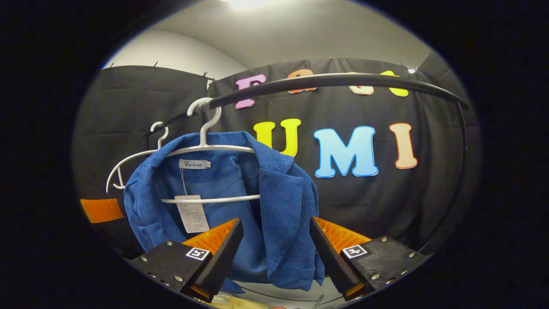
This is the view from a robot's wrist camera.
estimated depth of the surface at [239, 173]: 23.1 cm
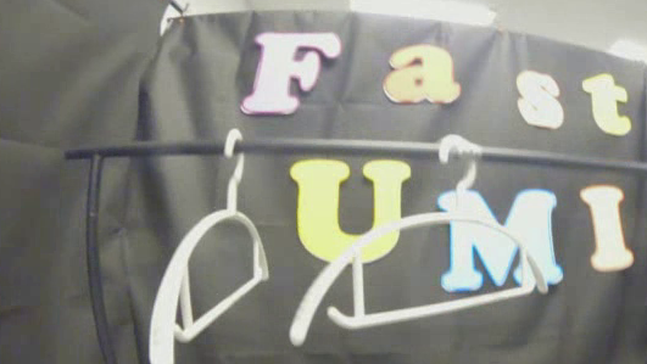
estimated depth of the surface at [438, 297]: 96.2 cm
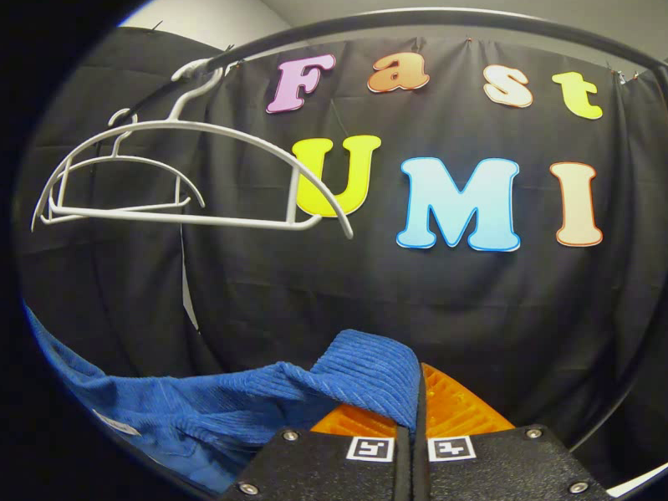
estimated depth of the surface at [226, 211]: 98.7 cm
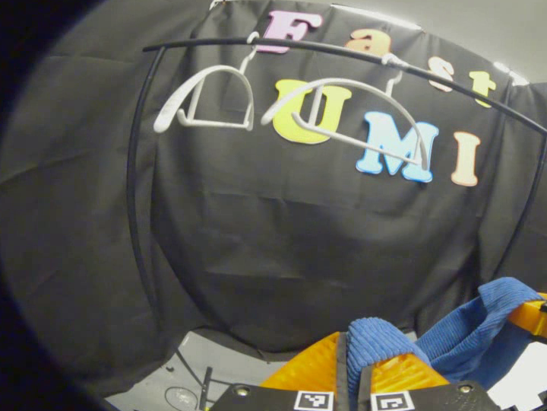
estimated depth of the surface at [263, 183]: 97.3 cm
